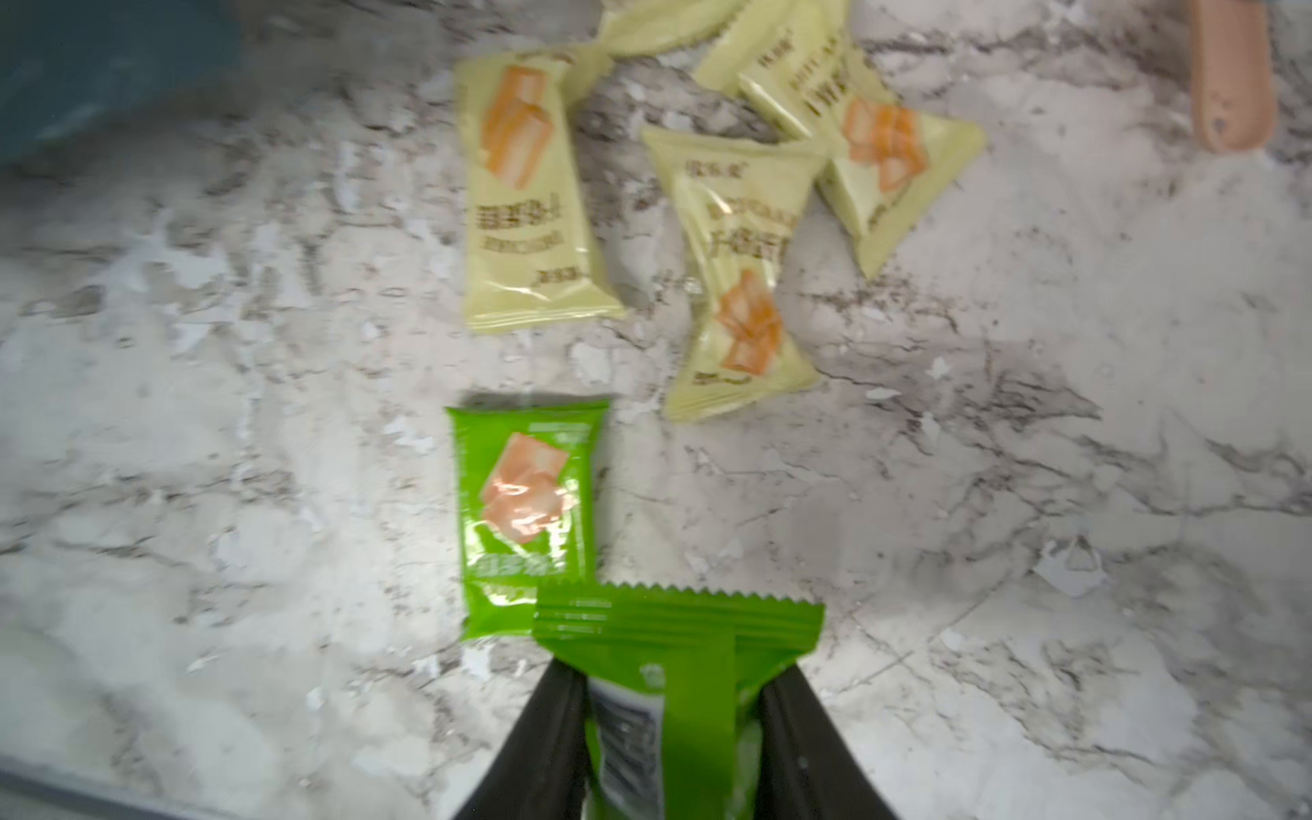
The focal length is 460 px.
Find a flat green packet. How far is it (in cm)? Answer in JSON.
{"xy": [529, 510], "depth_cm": 14.6}
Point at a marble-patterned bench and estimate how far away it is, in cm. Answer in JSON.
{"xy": [214, 425], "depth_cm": 16.0}
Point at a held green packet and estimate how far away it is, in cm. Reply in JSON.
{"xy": [674, 633], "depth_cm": 7.1}
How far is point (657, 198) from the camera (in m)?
0.160
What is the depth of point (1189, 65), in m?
0.160
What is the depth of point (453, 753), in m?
0.164
